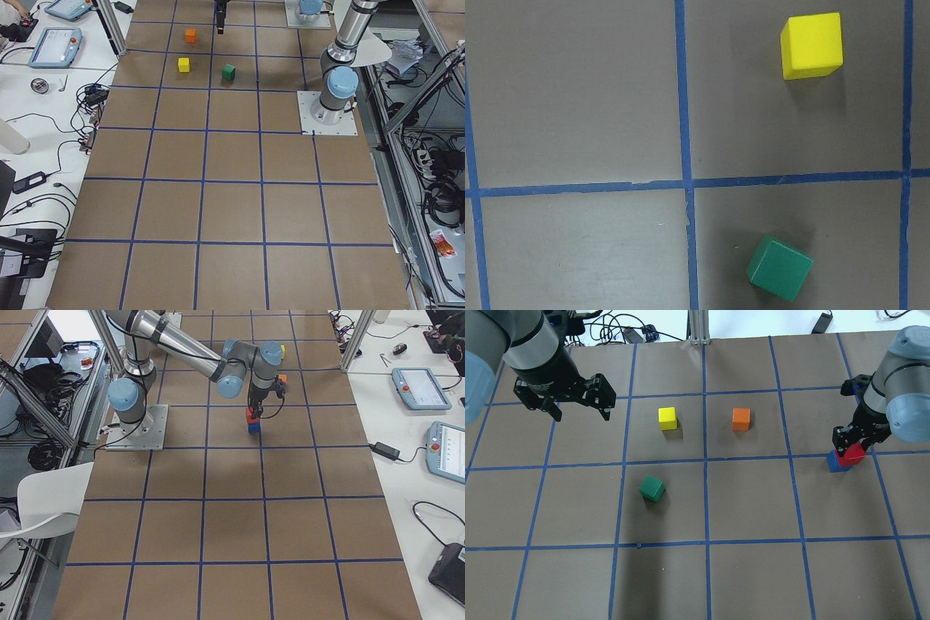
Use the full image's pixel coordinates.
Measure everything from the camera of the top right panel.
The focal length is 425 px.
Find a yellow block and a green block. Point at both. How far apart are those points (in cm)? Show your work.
Yellow block: at (813, 45), depth: about 41.6 cm
Green block: at (779, 267), depth: about 44.1 cm
Offset in the image plane: about 22.4 cm
Depth offset = 44.1 - 41.6 = 2.5 cm
Distance = sqrt(offset in the image plane^2 + depth offset^2) = sqrt(22.4^2 + 2.5^2) = 22.5 cm
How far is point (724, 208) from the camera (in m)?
0.48
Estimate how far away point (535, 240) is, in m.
0.49
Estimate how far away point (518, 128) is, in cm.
46.9
